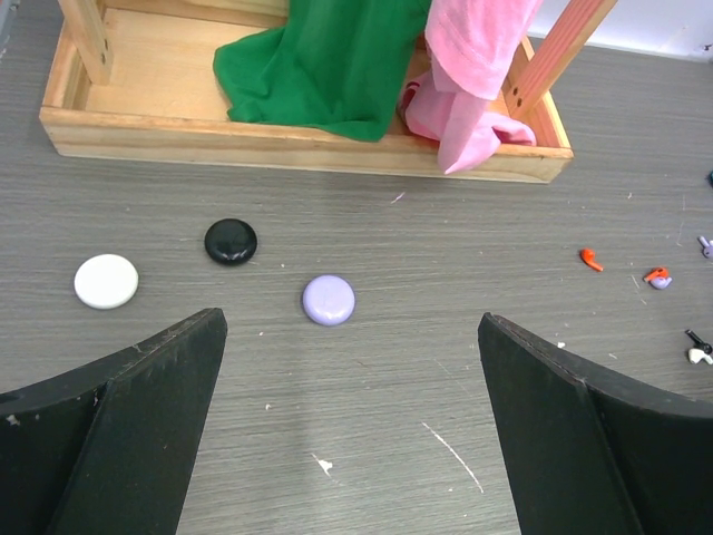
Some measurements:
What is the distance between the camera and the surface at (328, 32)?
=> 41.5 cm
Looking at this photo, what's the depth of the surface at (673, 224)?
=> 59.1 cm
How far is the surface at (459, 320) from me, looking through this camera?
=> 45.3 cm
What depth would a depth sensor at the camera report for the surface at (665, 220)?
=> 59.0 cm
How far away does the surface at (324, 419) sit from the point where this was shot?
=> 38.1 cm
